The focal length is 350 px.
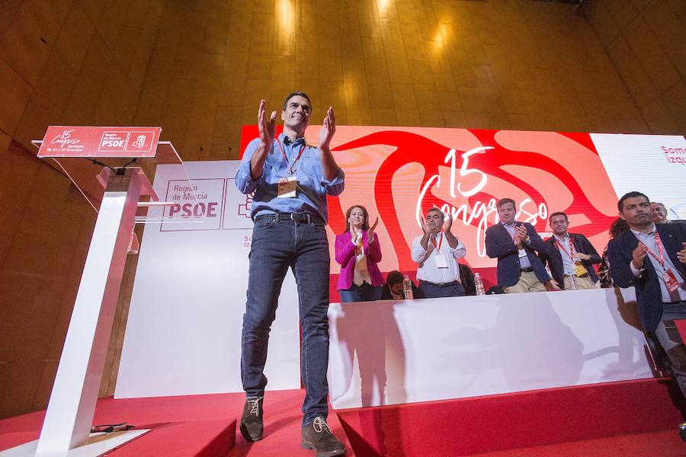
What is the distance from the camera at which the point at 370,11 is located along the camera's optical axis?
484cm

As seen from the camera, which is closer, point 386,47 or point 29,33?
point 29,33

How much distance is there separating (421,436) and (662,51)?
5.76 meters

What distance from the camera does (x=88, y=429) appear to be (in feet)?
2.88

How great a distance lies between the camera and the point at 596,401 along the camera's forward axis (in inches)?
58.6

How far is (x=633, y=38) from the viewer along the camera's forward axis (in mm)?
4754

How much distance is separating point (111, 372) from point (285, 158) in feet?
8.86

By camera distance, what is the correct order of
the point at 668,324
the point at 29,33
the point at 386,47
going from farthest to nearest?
the point at 386,47 > the point at 29,33 > the point at 668,324

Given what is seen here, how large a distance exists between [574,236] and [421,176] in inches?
62.8

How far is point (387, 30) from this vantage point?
4688mm

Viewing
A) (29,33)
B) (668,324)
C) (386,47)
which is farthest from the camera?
(386,47)

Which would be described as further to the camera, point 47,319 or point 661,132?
point 661,132

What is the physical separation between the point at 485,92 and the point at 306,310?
169 inches

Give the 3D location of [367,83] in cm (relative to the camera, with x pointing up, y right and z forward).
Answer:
(178, 29, 423)

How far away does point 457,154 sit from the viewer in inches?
147

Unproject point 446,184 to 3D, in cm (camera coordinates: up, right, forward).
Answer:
(46, 107, 360)

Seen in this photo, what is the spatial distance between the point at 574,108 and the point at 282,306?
448 centimetres

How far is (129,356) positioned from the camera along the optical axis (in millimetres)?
2635

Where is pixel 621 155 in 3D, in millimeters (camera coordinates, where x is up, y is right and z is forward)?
(821, 3144, 3900)

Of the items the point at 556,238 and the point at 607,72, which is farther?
the point at 607,72

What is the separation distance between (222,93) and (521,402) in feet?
13.2

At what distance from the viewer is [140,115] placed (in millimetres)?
3730

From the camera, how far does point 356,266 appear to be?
2.72 meters
